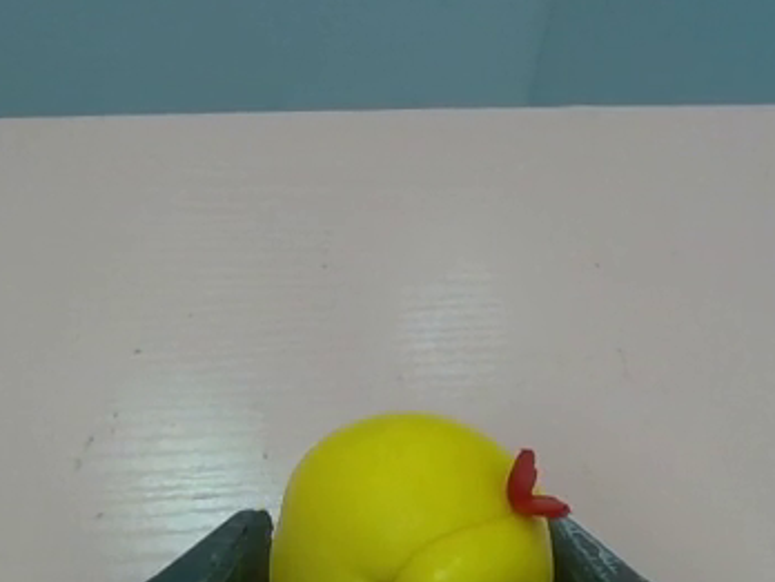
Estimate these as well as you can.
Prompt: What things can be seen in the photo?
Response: a yellow toy, dark gripper fingers, a pale tabletop

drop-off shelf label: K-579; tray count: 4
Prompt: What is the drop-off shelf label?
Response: K-579

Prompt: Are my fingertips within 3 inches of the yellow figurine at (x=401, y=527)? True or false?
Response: true

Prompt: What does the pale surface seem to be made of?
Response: wood or wood-effect laminate

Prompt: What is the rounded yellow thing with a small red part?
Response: a toy, perhaps a chick or duck

